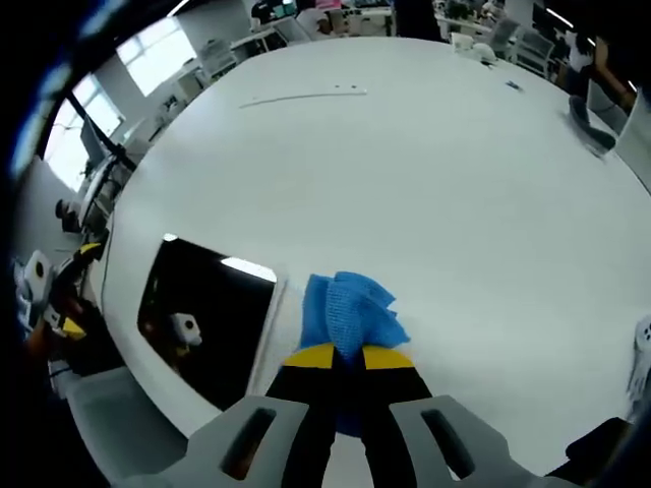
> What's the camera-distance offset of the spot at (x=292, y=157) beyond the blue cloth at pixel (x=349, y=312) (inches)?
Just about 6.2 inches.
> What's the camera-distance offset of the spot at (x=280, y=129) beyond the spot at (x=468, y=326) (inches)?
Just about 5.8 inches.
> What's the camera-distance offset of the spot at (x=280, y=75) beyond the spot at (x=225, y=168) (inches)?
Just about 5.8 inches.
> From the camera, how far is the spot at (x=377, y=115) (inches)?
Somewhere near 10.6 inches.
